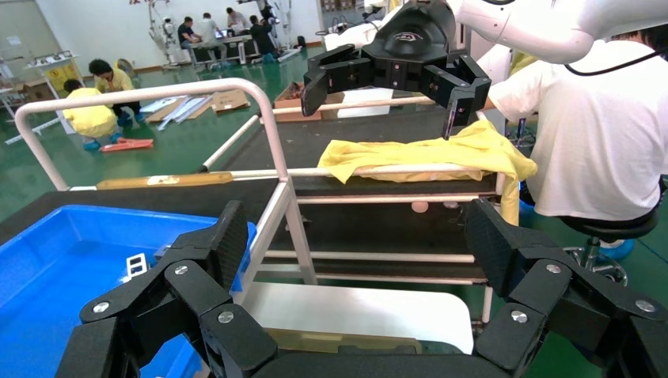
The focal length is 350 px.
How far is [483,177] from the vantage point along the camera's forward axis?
1.15 meters

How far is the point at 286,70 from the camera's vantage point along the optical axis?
5.76m

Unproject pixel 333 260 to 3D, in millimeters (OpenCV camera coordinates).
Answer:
(-2, 301, 1445)

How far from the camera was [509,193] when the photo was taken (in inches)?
43.15

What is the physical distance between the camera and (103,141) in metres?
4.23

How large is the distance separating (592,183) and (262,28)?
19.009ft

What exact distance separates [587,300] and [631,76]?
126.7 centimetres

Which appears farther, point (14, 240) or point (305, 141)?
point (305, 141)

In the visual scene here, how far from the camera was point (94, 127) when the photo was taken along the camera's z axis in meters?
4.02

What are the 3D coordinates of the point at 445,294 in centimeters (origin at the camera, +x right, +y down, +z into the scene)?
(24.7, 23.5, 76.0)

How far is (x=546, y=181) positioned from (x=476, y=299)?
0.56m

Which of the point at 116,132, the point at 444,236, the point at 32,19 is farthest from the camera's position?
the point at 32,19

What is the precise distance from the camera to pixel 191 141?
4.01m

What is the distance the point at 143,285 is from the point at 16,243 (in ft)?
1.97

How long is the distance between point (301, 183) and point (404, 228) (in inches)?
21.72

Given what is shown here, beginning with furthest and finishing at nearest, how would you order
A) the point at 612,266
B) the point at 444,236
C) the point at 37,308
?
the point at 612,266
the point at 444,236
the point at 37,308

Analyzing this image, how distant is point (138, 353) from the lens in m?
0.10

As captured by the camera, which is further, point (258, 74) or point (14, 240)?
point (258, 74)

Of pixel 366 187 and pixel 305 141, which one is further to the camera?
pixel 305 141

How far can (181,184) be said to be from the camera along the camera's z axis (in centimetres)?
85.8

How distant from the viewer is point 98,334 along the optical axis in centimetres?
8.2

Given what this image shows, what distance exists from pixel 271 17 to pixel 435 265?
5826 millimetres

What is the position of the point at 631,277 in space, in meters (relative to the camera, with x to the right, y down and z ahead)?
(1.549, 0.460, 1.763)
